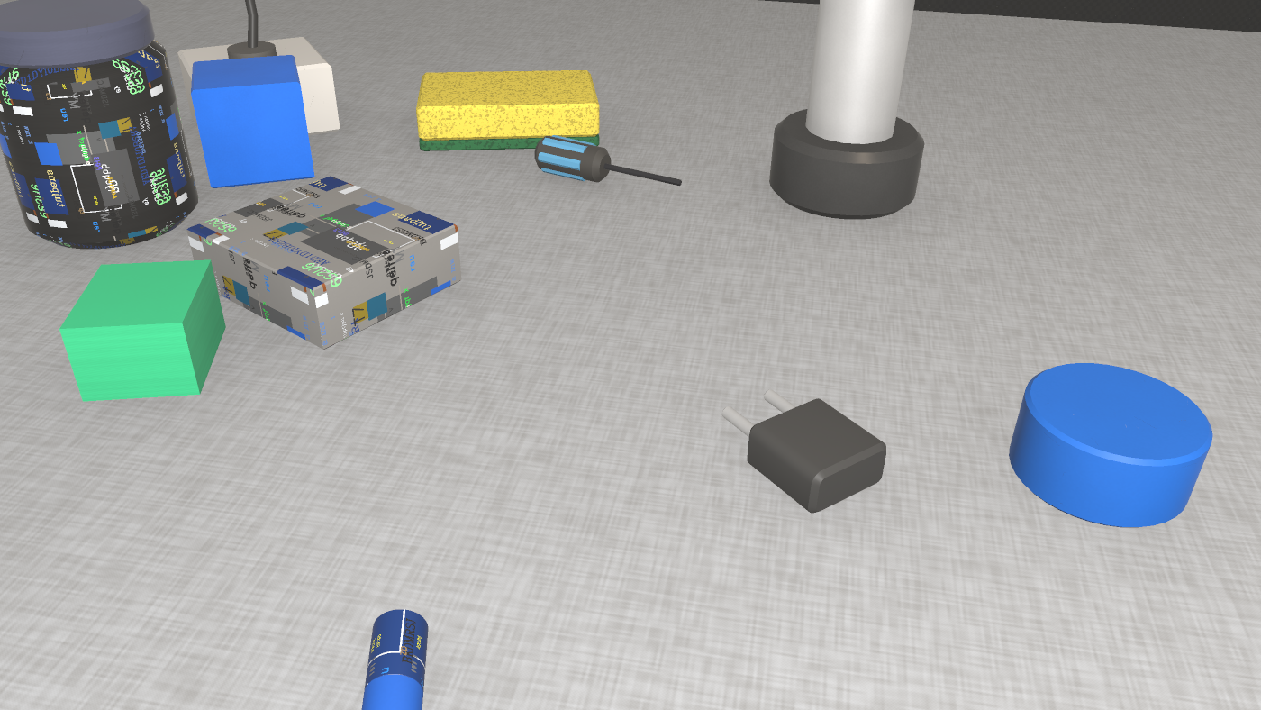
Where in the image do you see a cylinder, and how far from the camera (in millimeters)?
(1109, 444), 311 millimeters

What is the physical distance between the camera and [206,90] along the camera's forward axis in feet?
1.645

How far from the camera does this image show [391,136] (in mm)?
596

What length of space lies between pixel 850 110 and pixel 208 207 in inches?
12.55

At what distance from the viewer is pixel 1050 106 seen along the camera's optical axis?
2.178 feet

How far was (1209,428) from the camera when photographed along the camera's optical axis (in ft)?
1.047

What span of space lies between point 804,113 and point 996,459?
253 mm

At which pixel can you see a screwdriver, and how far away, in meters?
[583,160], 0.532 meters

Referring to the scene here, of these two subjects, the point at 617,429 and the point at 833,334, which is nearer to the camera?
the point at 617,429

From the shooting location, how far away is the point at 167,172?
46.7 centimetres

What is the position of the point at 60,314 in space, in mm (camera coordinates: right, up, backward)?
(-232, 17, -417)

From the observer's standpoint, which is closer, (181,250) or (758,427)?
(758,427)

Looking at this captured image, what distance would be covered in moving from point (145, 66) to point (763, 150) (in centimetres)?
32.1

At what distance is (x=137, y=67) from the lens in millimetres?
440

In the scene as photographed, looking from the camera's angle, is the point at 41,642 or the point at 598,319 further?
the point at 598,319

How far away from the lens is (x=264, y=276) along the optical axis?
1.317 ft

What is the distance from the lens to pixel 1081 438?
313mm

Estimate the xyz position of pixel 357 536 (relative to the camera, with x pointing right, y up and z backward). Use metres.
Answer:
(-0.083, -0.055, -0.309)

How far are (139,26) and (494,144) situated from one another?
7.66 inches
